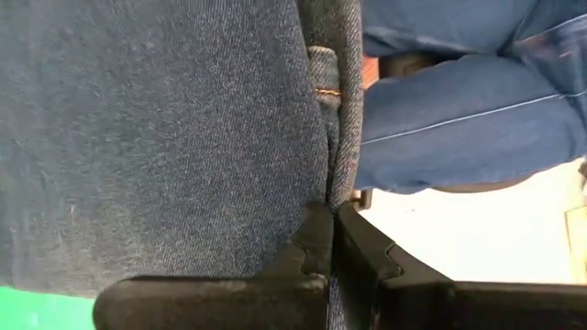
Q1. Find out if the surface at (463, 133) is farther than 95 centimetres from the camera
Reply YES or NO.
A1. NO

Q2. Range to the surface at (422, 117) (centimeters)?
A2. about 43.6 centimetres

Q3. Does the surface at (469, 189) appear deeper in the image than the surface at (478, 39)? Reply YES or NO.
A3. YES

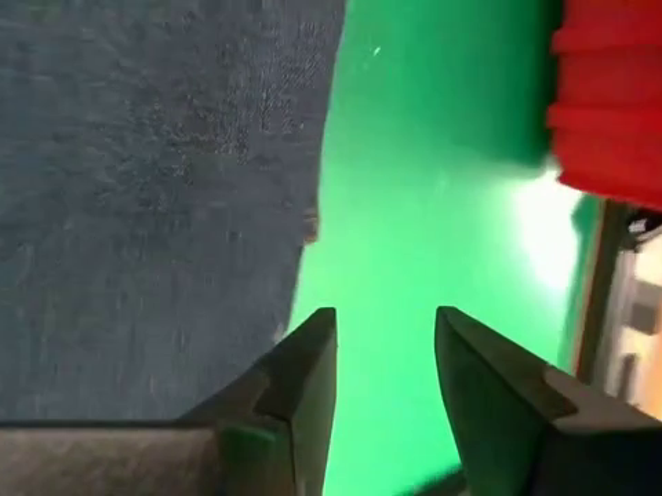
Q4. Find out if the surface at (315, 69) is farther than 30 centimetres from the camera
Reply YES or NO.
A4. NO

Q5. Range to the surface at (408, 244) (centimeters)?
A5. about 20.8 centimetres

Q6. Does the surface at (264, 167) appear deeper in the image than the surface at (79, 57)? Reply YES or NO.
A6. YES

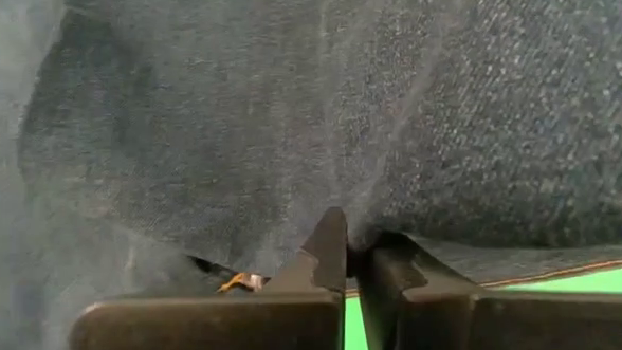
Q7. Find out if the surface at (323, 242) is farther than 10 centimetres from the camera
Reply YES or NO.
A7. NO

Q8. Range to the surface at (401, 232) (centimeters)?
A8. about 8.3 centimetres

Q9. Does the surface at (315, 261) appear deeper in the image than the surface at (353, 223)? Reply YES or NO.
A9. NO

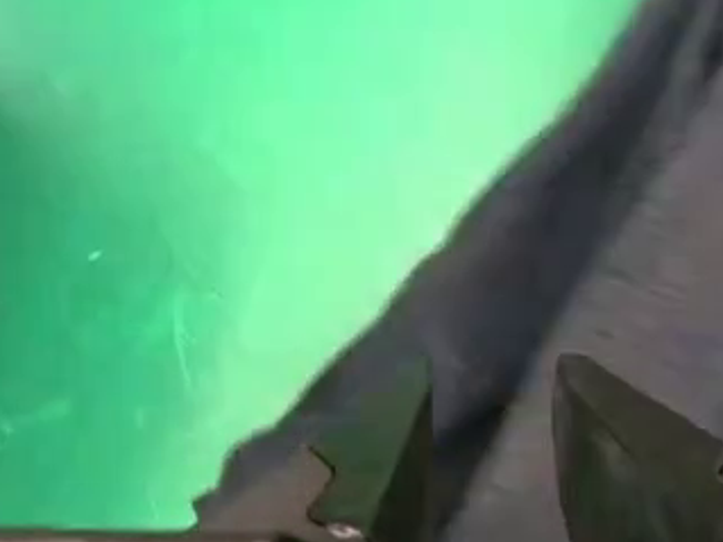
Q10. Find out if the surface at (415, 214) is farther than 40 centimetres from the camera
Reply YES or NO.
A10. NO

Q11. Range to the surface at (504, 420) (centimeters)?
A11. about 16.8 centimetres

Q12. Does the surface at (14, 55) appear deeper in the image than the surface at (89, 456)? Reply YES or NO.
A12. YES

